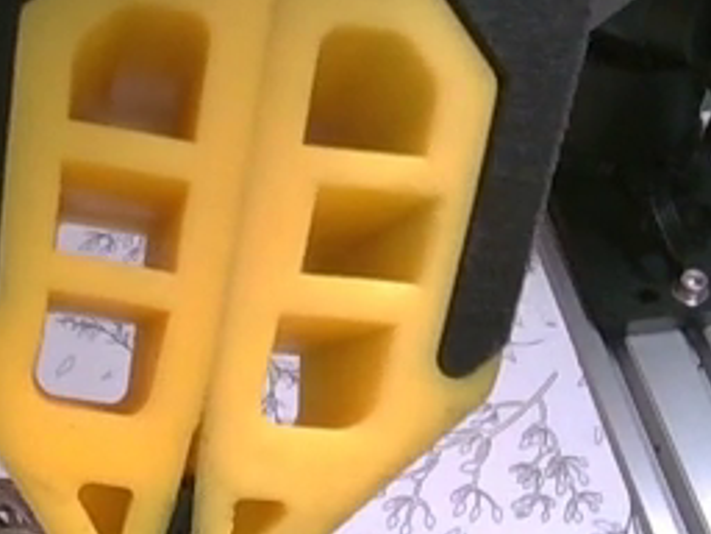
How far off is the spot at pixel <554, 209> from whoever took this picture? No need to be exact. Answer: 47 cm
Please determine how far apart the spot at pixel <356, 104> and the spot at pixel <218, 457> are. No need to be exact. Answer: 3 cm
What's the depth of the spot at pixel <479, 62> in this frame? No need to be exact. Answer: 9 cm
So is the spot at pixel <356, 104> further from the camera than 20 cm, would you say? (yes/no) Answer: No
